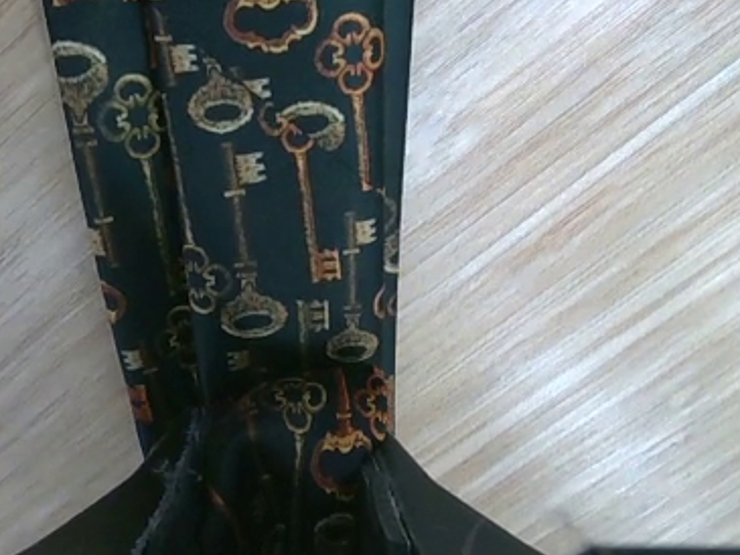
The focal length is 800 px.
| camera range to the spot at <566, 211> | 5.8 inches |
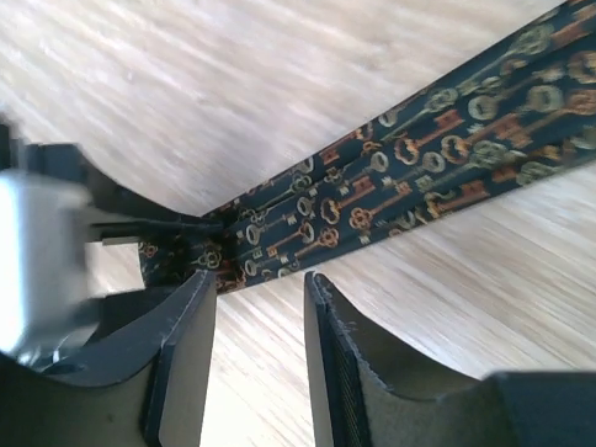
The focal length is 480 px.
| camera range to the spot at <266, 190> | 10.1 inches |
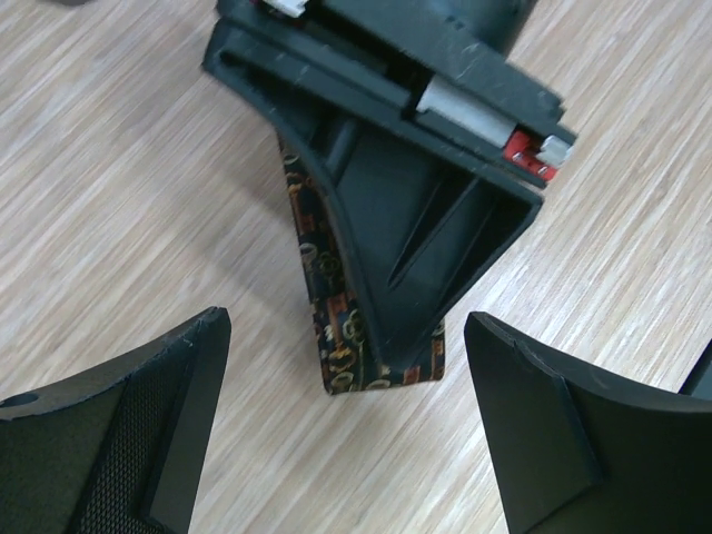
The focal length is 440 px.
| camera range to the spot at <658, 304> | 8.6 inches |
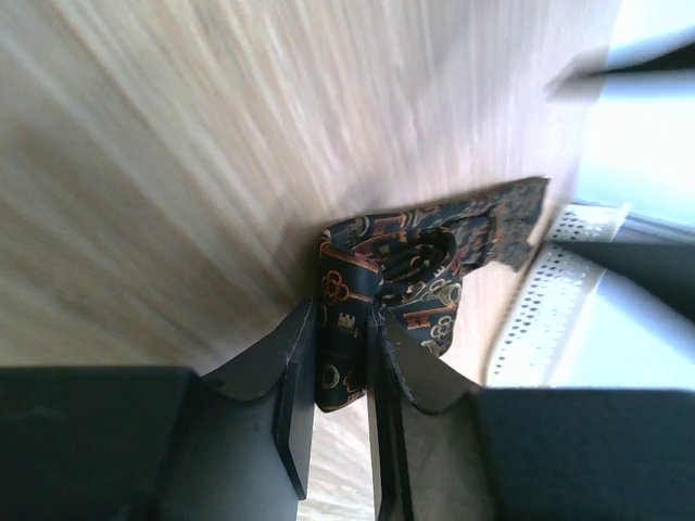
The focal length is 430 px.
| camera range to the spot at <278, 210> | 5.0 inches |
